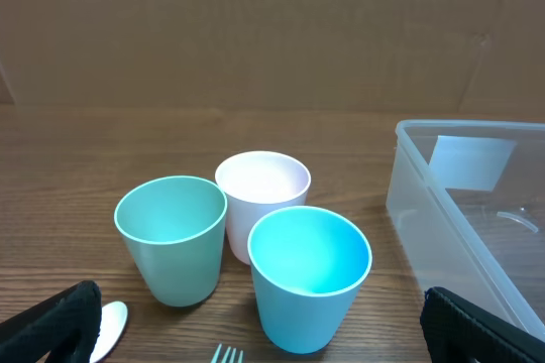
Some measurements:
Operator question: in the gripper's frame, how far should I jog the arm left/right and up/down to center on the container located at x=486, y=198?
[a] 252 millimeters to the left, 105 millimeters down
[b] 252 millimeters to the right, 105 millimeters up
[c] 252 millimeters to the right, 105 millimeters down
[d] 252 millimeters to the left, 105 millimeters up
c
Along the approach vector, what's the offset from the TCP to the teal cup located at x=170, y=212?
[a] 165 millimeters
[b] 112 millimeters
a
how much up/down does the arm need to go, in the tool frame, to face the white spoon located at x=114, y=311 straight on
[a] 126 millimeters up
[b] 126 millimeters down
b
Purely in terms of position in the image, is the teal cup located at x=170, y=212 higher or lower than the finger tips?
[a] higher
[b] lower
a
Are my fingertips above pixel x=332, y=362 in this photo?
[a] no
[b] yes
b
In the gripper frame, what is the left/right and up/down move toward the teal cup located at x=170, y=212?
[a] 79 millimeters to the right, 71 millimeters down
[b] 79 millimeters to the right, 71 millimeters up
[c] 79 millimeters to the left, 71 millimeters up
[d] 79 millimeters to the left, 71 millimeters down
d
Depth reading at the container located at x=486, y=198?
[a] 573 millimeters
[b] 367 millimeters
b
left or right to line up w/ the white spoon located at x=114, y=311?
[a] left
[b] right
a
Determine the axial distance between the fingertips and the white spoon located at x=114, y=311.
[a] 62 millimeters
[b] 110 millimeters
b
